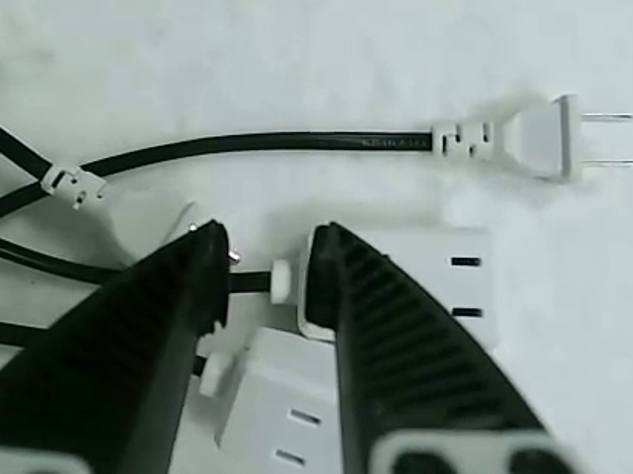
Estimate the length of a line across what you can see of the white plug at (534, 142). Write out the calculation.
Real size ≈ 2.0 cm
Edges: (527, 107), (543, 178)
Apparent size = √((543 − 527)² + (178 − 107)²) = 73 px
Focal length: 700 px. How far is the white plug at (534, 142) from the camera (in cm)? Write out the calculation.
Distance from the camera = focal length × real size / apparent size = 700 × 2.0 / 73 = 19.2 cm
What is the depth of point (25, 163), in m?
0.189
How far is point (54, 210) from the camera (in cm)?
19.3
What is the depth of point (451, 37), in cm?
20.6
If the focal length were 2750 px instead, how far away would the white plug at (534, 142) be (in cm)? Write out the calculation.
Distance from the camera = focal length × real size / apparent size = 2750 × 2.0 / 73 = 75.3 cm
